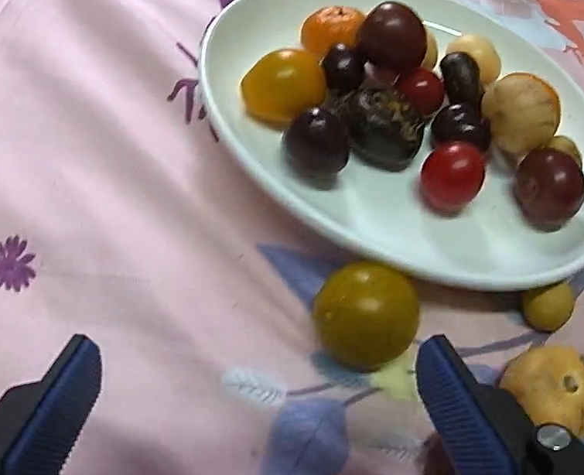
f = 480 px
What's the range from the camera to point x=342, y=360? 17.3 centimeters
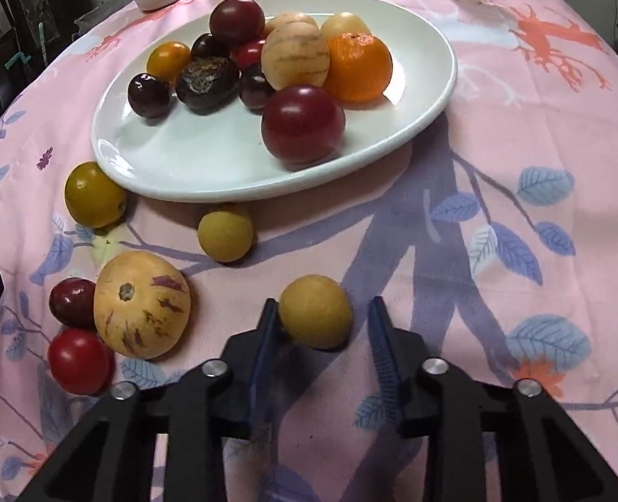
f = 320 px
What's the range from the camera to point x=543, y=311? 11.0 centimeters
